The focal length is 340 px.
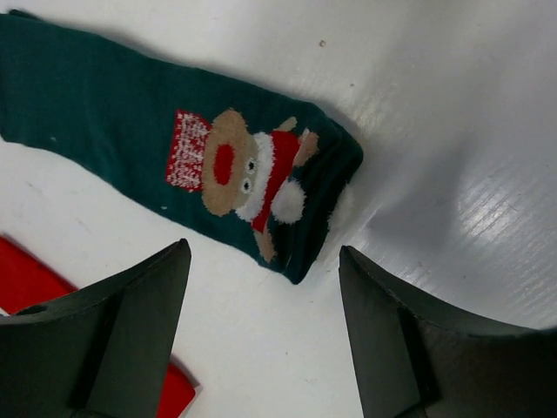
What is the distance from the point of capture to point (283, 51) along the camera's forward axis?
159mm

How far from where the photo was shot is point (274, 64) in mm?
163

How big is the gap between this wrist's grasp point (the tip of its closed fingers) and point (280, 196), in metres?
0.026

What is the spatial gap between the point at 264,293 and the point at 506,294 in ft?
0.400

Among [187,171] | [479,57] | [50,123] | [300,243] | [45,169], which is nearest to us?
[479,57]

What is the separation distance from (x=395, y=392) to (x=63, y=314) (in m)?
0.075

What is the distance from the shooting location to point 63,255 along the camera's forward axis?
0.905ft

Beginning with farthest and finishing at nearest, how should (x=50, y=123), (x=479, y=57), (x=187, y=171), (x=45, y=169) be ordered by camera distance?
(x=45, y=169), (x=50, y=123), (x=187, y=171), (x=479, y=57)

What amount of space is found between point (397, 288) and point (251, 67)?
0.126m

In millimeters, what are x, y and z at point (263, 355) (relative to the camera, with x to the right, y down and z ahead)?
(-9, 92, 217)

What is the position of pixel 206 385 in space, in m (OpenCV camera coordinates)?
(-0.052, 0.127, 0.247)

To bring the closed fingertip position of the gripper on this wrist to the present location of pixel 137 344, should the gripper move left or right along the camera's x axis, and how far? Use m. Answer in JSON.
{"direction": "left", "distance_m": 0.034}

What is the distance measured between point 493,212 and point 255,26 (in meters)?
0.136

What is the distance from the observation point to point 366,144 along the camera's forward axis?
0.510 ft

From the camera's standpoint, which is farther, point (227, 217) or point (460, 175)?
point (227, 217)

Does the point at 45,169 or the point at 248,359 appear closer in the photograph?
the point at 248,359

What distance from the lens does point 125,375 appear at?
0.293 ft

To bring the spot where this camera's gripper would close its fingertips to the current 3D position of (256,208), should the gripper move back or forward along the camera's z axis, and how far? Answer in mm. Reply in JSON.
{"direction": "forward", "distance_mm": 26}

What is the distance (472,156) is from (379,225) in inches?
1.94

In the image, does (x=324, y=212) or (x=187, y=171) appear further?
(x=187, y=171)

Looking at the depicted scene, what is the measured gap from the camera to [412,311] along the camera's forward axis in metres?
0.079

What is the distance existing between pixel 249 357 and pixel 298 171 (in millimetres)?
139

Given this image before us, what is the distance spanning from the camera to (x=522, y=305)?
147 mm

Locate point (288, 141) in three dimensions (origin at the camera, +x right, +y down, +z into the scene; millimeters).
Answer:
(5, -32, 159)

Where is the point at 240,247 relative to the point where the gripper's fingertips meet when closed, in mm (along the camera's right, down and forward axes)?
(-15, 3, 44)

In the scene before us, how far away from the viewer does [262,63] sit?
16.5 centimetres

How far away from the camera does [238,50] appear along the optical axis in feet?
0.551
